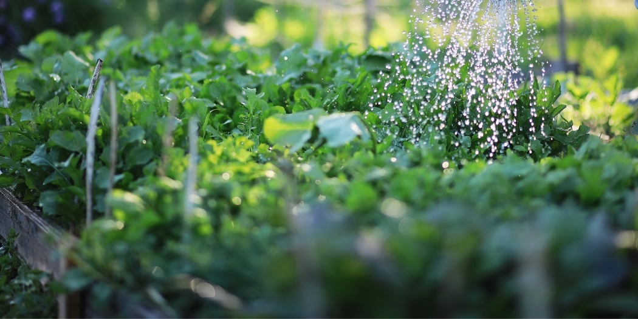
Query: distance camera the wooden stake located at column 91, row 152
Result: ~138 cm.
